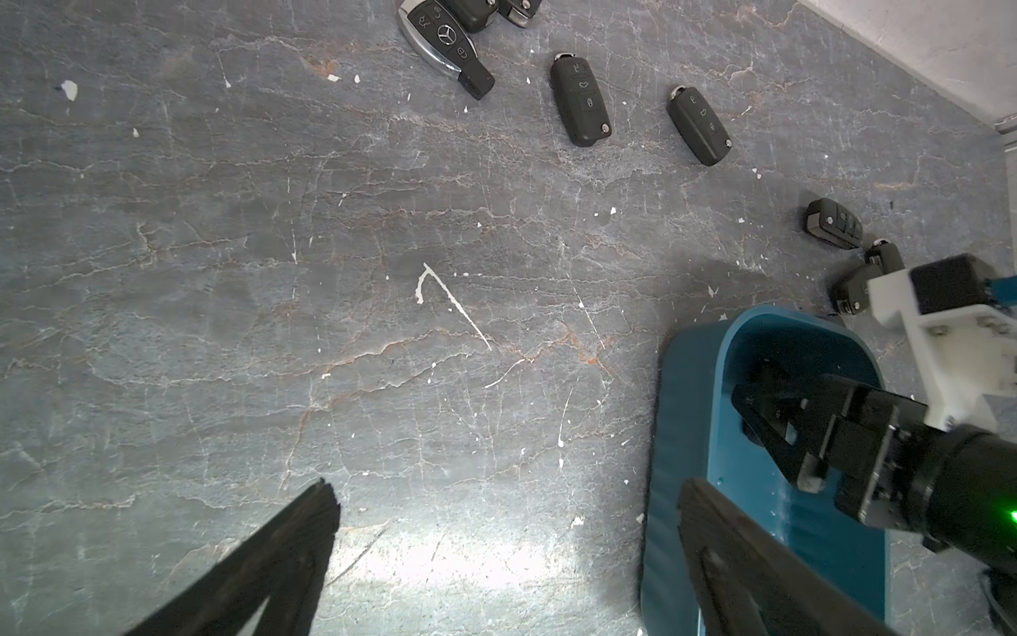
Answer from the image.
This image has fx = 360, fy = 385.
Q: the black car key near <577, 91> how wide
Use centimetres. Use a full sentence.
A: A gripper closing on the black car key near <577, 91> needs an opening of about 3.4cm.
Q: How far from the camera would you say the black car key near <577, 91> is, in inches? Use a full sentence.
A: The z-distance from the camera to the black car key near <577, 91> is 10.5in.
